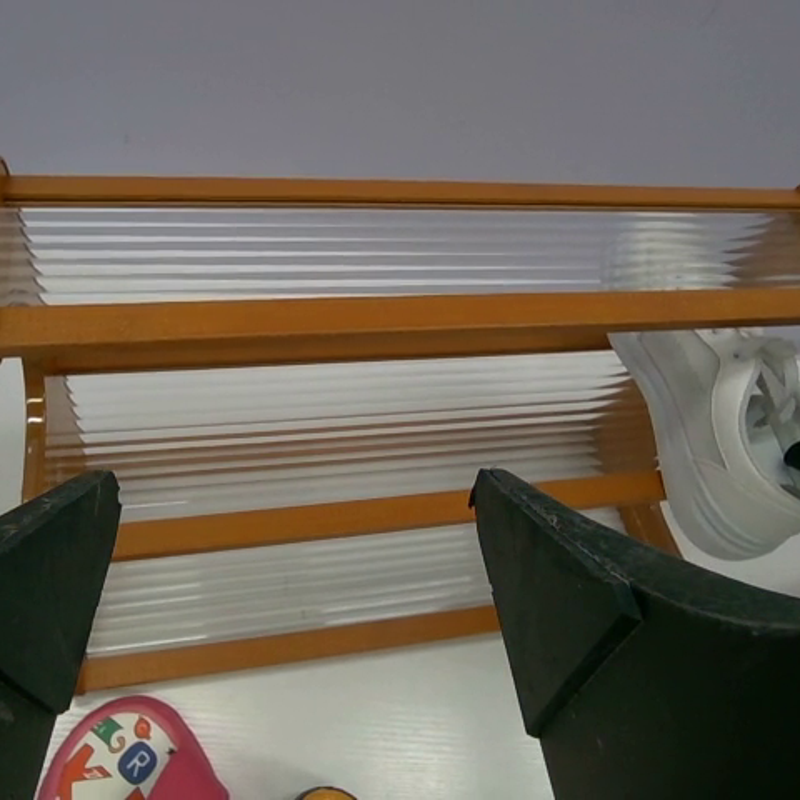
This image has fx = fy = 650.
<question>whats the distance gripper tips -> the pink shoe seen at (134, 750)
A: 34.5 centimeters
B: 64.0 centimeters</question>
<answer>A: 34.5 centimeters</answer>
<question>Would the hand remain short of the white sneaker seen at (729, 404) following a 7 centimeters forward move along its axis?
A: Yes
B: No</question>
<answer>A: Yes</answer>
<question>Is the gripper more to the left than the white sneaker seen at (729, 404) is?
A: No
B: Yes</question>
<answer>B: Yes</answer>
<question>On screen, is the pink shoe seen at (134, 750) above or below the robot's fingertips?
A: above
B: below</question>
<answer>B: below</answer>
